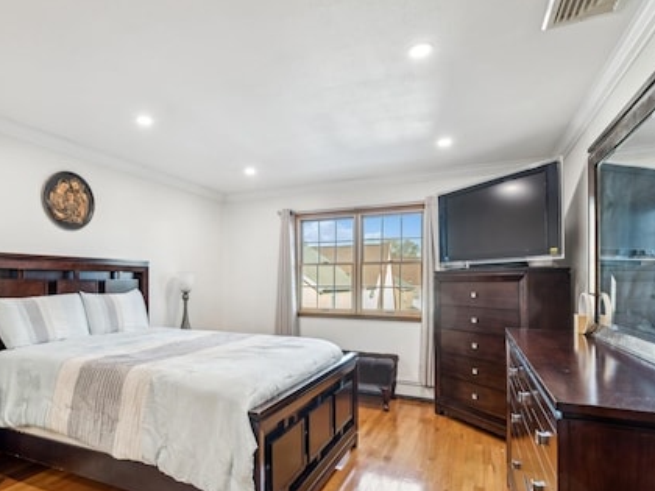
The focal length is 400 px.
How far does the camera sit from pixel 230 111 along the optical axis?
2.90 metres

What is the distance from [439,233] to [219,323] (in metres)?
3.04

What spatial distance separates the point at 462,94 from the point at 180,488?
2.89 meters

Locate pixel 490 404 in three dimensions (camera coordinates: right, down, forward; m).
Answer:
(1.33, 1.35, 3.50)

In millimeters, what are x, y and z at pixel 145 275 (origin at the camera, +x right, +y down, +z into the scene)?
(-1959, 321, 4013)

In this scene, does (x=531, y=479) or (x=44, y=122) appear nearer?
(x=531, y=479)

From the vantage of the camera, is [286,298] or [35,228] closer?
[35,228]

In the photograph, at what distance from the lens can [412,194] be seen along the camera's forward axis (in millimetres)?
4786

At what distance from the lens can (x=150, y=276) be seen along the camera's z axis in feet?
13.8

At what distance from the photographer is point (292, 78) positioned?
8.16ft

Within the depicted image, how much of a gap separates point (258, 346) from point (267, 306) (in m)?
2.49

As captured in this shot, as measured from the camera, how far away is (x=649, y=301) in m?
1.82

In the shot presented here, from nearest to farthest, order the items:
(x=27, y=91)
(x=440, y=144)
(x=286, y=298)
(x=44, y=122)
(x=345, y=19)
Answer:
1. (x=345, y=19)
2. (x=27, y=91)
3. (x=44, y=122)
4. (x=440, y=144)
5. (x=286, y=298)

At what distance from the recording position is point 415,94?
282 cm

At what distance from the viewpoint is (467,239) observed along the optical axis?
161 inches

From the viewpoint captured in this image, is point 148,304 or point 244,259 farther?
point 244,259

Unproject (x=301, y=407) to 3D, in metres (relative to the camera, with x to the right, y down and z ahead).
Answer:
(-0.15, 0.91, 2.17)

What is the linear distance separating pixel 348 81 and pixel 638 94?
138 centimetres

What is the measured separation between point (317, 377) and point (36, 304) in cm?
217

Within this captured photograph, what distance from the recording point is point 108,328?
125 inches

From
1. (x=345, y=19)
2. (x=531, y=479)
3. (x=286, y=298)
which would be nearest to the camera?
(x=531, y=479)

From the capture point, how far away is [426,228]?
4.63m

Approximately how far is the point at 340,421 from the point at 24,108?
320 cm
